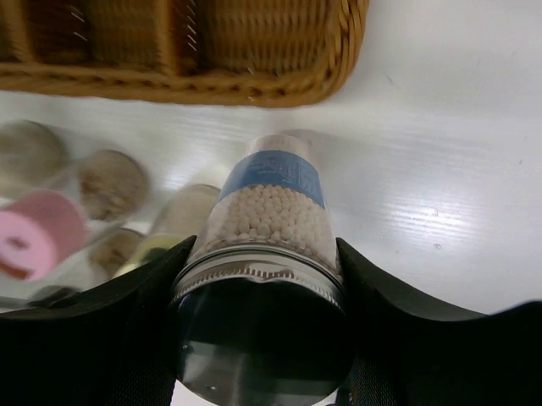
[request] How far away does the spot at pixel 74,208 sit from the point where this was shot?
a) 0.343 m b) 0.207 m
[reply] b) 0.207 m
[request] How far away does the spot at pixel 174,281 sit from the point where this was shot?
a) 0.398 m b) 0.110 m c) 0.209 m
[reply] b) 0.110 m
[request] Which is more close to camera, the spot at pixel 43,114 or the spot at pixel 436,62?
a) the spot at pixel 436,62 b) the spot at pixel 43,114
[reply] a) the spot at pixel 436,62
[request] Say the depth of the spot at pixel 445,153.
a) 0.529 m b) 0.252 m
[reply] b) 0.252 m
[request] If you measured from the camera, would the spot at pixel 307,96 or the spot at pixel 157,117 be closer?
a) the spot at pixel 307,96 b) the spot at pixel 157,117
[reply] a) the spot at pixel 307,96
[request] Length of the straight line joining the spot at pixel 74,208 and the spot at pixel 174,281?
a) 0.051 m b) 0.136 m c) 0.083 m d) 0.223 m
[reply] b) 0.136 m
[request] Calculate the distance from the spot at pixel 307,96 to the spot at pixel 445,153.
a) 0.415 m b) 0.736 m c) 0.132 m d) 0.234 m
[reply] c) 0.132 m
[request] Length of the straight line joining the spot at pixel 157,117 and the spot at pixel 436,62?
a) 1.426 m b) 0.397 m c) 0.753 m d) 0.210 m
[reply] d) 0.210 m
